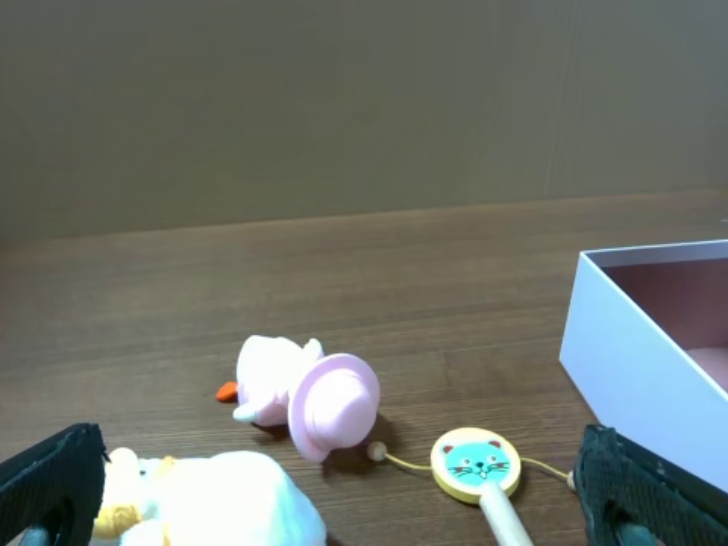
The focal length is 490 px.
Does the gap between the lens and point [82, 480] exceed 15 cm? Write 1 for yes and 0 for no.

0

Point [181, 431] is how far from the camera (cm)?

32.6 cm

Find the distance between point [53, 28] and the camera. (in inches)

19.5 in

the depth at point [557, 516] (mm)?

264 mm

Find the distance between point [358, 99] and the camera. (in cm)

55.6 cm

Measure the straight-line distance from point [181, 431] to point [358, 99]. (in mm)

398 mm

